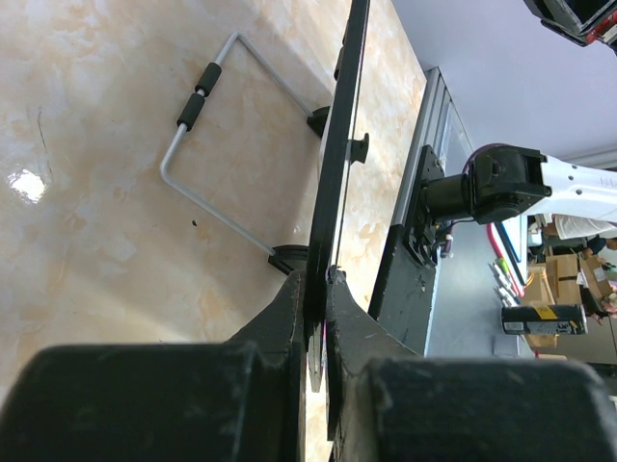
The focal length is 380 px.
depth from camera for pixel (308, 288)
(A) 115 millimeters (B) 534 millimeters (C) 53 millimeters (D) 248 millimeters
A
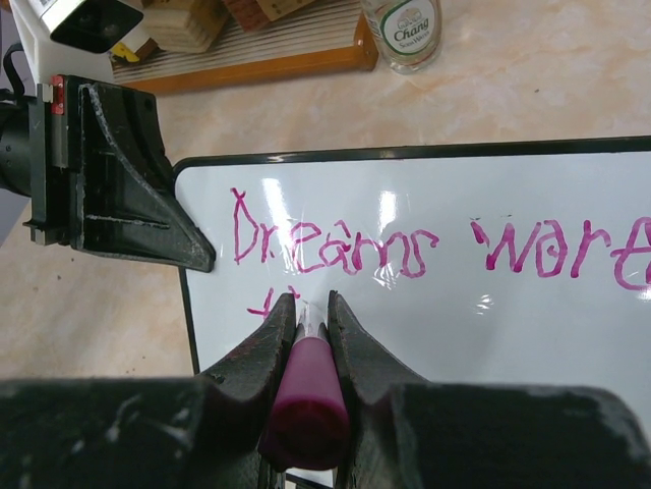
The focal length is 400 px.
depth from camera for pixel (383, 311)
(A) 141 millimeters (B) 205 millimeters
B
